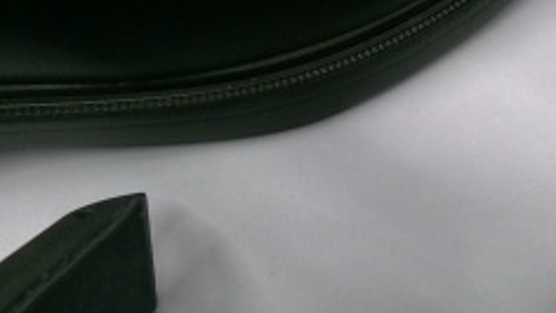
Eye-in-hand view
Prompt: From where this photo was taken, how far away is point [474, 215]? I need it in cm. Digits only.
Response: 10.7

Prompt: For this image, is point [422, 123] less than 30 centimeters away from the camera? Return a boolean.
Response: True

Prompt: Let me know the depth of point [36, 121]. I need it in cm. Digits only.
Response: 10.4

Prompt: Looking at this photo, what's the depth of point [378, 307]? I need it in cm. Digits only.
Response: 10.2

